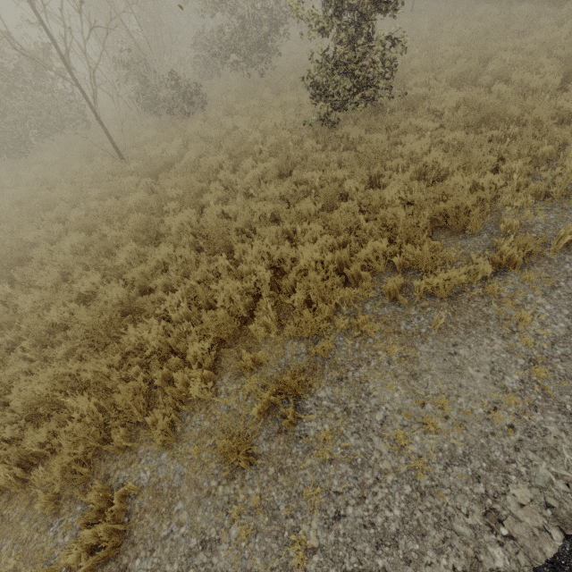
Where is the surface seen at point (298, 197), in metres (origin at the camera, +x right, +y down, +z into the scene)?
(0.32, -2.21, 7.09)

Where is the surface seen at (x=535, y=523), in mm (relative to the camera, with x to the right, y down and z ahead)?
(2148, 2040, 2459)

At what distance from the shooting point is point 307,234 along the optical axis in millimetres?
5750

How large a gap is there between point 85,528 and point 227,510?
1573mm

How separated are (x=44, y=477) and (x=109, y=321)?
7.91ft

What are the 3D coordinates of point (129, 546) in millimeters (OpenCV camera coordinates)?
(-1660, 2758, 3027)

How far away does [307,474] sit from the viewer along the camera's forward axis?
10.2 feet

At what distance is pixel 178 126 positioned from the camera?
13375 millimetres

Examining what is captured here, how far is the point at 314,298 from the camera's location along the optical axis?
168 inches

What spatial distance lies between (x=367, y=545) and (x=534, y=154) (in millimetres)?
7332

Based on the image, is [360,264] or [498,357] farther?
[360,264]

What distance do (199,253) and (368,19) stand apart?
667 cm

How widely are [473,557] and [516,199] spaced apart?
18.0 ft

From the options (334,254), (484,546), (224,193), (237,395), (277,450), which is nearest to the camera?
(484,546)

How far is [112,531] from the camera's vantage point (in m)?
3.02

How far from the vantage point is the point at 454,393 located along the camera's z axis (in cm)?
330

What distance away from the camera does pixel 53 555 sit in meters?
3.13

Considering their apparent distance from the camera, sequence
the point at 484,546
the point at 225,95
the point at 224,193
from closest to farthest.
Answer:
1. the point at 484,546
2. the point at 224,193
3. the point at 225,95

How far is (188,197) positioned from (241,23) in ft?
35.9

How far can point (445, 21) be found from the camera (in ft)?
44.7

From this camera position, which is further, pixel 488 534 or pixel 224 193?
pixel 224 193

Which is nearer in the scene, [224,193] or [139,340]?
[139,340]

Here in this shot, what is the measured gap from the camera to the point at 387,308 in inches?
168
